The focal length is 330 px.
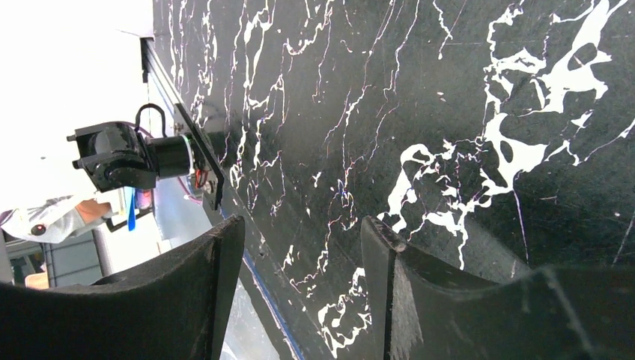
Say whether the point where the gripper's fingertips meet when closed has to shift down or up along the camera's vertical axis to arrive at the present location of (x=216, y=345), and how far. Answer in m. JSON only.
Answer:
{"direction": "down", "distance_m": 0.037}

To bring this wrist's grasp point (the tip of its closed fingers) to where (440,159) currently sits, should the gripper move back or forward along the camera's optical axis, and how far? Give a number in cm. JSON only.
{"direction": "forward", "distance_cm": 2.1}

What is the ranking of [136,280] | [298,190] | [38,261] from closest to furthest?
[136,280] < [298,190] < [38,261]

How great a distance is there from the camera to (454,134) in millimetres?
162

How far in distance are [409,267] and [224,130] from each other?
1.175 feet

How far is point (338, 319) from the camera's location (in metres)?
0.278

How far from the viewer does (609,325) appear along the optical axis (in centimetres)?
3.0

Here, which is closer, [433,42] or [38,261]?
[433,42]

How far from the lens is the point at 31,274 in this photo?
82.54 inches

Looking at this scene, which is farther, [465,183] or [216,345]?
[465,183]

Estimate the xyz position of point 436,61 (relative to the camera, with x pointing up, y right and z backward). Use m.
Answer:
(0.061, 0.059, -0.162)

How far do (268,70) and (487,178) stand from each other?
0.211m

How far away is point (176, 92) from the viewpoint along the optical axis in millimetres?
542

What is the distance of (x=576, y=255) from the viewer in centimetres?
12.9

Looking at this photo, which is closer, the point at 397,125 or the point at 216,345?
the point at 216,345

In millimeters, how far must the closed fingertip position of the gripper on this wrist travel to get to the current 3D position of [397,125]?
84

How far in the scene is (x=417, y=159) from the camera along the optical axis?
0.182m

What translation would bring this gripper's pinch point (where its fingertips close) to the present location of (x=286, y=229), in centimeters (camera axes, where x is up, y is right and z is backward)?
(-2.8, -2.3, -17.3)

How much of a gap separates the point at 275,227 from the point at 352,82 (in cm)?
18.4

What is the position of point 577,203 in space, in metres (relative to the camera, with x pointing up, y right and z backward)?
(-0.008, 0.102, -0.126)

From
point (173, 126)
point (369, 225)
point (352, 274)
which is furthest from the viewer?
point (173, 126)

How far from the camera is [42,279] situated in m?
2.033

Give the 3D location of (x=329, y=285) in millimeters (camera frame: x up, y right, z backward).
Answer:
(-87, 10, -278)

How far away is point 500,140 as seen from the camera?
144mm

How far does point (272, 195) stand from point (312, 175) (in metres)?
0.078

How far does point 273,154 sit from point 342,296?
14.4 cm

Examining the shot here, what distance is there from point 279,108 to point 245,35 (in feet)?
0.288
